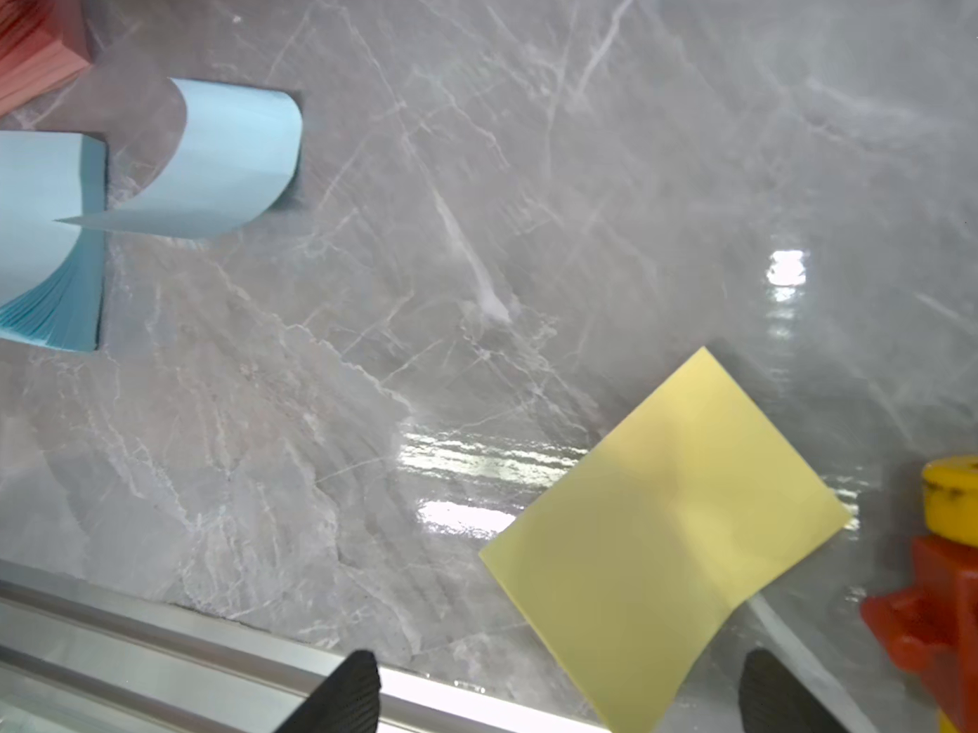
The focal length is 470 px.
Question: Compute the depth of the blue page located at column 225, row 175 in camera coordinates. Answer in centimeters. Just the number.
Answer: 16.2

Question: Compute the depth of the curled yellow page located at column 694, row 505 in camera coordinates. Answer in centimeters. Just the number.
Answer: 12.1

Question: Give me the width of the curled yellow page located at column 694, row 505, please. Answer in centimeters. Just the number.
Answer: 7.2

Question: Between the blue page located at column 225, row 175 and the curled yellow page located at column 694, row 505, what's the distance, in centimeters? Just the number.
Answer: 18.3

